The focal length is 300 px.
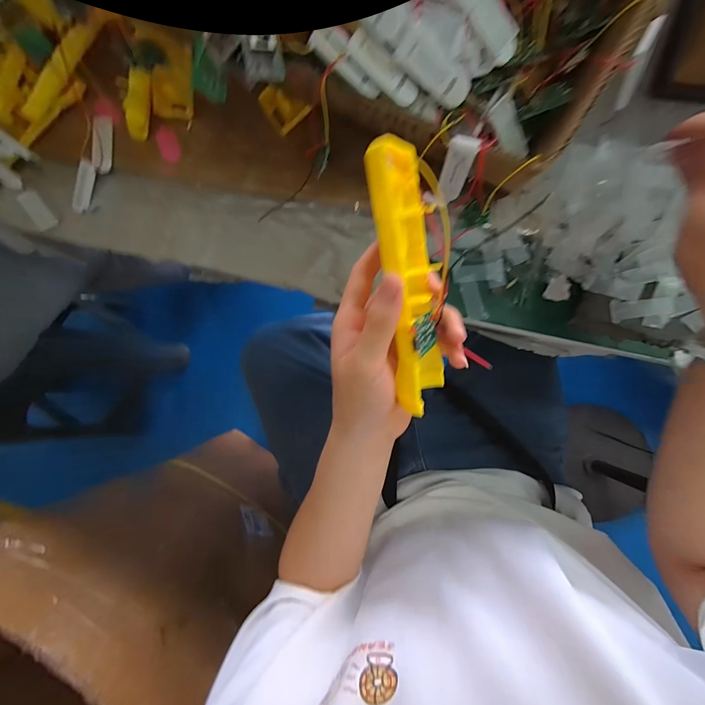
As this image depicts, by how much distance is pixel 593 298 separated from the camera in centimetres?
30.1

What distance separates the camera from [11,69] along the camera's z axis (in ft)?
1.060

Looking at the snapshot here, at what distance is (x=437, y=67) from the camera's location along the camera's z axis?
21.2 centimetres

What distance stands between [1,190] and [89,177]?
116 millimetres

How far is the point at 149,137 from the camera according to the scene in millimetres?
350

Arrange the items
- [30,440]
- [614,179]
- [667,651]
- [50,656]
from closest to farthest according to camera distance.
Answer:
[667,651]
[614,179]
[50,656]
[30,440]

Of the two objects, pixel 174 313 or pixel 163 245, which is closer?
pixel 163 245

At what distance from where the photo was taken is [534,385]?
456mm

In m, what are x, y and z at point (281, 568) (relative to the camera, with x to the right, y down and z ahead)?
(-0.072, 0.219, 0.309)

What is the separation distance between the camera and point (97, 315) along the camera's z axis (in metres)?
1.099

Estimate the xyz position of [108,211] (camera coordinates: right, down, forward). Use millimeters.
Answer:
(-289, -167, 360)

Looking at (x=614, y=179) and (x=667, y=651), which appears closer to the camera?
(x=667, y=651)

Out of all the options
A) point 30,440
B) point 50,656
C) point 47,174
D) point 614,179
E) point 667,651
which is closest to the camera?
point 667,651

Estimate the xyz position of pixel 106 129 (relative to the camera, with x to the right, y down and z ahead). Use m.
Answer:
(-0.285, -0.259, 0.352)

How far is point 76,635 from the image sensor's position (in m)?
0.336

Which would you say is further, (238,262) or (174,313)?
(174,313)

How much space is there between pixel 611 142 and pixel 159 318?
1262 millimetres

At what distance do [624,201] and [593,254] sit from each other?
4.8 centimetres

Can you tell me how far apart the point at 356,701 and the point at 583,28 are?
49.8 cm

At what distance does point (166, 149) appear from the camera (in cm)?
35.0

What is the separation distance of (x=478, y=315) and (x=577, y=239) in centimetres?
11.4

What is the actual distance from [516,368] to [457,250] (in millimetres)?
238

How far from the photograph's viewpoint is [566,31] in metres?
0.244
